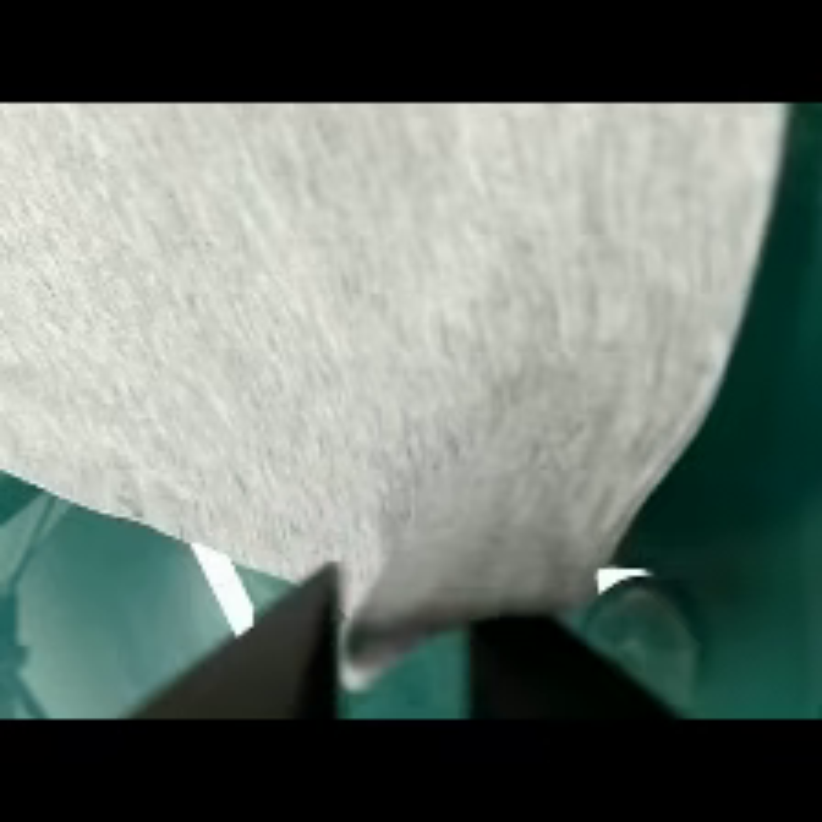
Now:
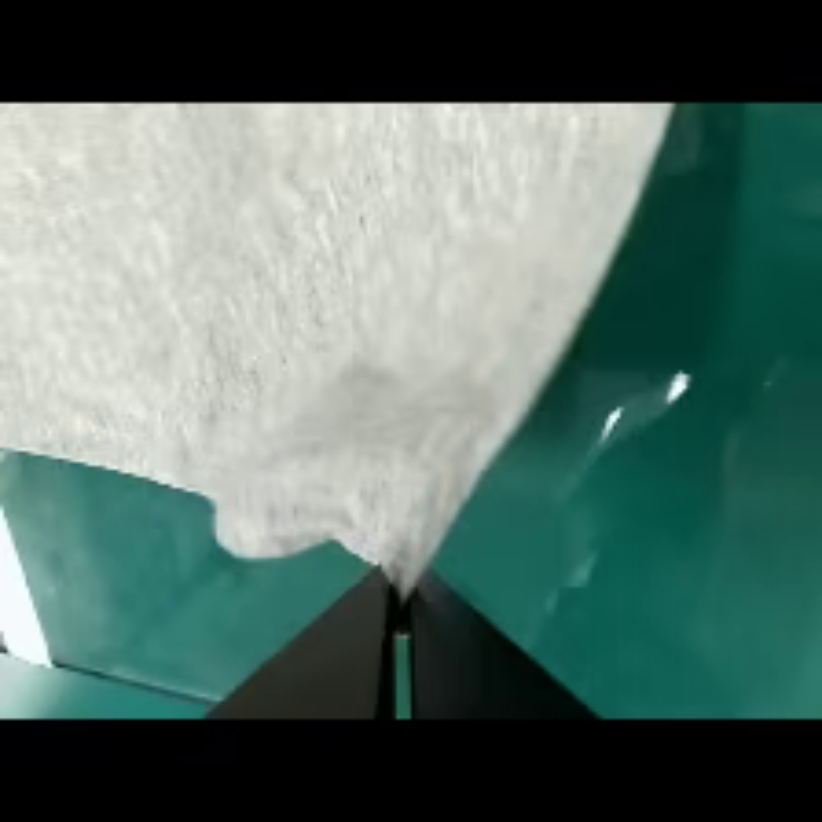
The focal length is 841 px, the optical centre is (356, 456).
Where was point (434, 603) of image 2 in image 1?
on the gripper
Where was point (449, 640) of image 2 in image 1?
on the gripper
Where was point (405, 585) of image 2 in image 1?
on the gripper
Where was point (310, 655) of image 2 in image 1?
on the gripper
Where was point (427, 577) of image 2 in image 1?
on the gripper
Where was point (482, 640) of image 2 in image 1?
on the gripper
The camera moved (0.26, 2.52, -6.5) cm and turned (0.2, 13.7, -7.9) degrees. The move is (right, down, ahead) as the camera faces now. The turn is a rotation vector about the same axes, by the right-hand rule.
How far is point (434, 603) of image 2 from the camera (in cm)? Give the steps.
Match in image 1: it moves with the camera, so can't triangulate
Depth ~ 14.3 cm
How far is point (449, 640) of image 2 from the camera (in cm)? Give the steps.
Match in image 1: it moves with the camera, so can't triangulate
Depth ~ 12.8 cm
